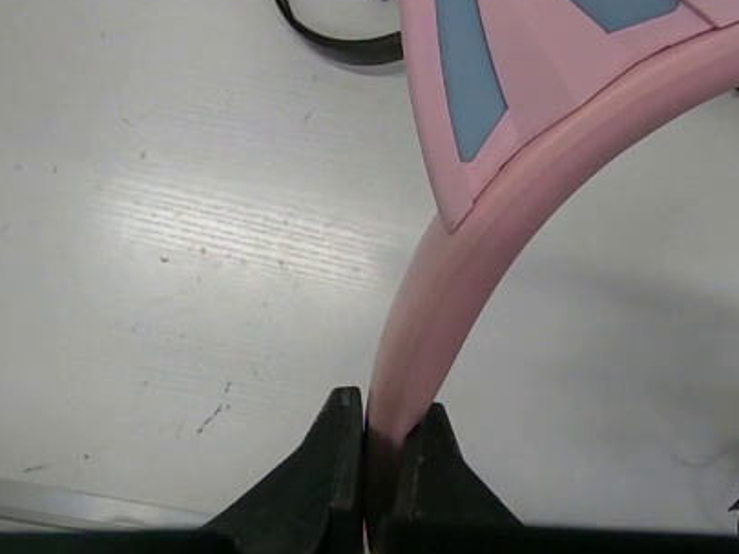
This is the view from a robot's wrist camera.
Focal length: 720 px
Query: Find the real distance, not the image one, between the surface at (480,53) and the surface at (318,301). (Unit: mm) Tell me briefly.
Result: The surface at (480,53) and the surface at (318,301) sit about 381 mm from each other.
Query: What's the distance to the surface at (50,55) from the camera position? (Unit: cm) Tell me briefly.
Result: From the lens, the surface at (50,55) is about 48.5 cm away.
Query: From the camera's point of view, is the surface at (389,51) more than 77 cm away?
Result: no
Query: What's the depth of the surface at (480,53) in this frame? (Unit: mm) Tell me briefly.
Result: The range from the camera to the surface at (480,53) is 103 mm.
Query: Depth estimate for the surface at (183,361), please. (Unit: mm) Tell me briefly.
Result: Seen from the camera, the surface at (183,361) lies at a depth of 477 mm.
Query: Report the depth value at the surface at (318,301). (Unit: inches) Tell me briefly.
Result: Measured from the camera, the surface at (318,301) is 18.8 in away.
